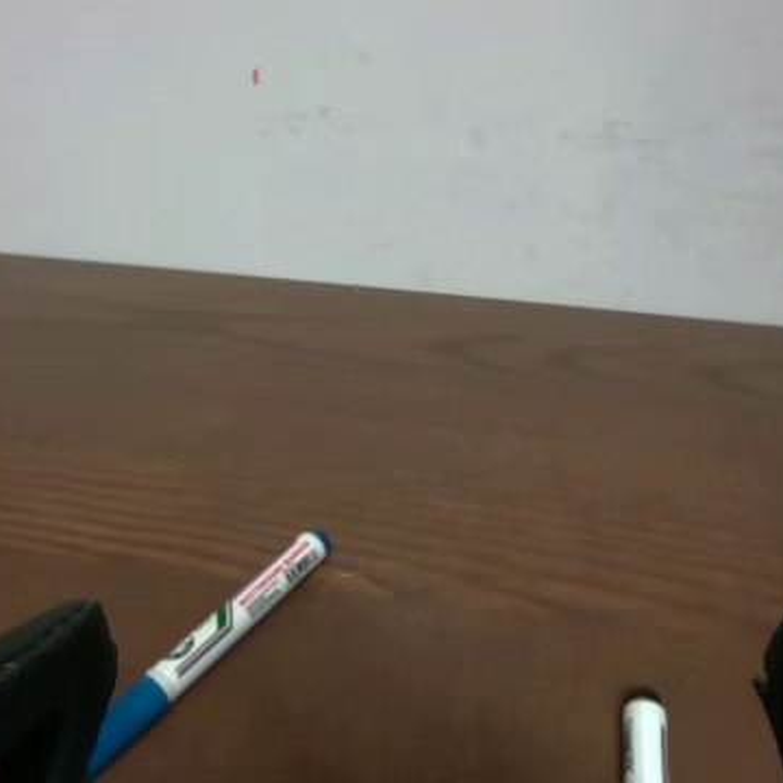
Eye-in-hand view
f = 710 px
Rotate the picture so its left edge becomes the top. Is the blue marker at column 135, row 710 now below or above the whiteboard marker at column 642, row 714?
above
If something struck the whiteboard marker at column 642, row 714 on its left as seen in the photo, would the whiteboard marker at column 642, row 714 move toward the middle or the edge of the frame?
the edge
